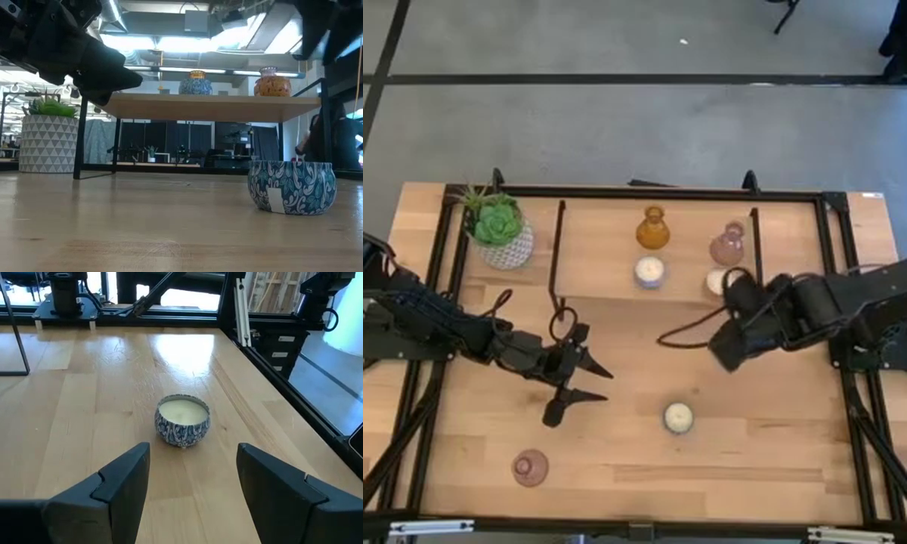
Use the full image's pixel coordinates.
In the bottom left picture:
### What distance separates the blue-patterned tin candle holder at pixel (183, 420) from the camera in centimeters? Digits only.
26.5

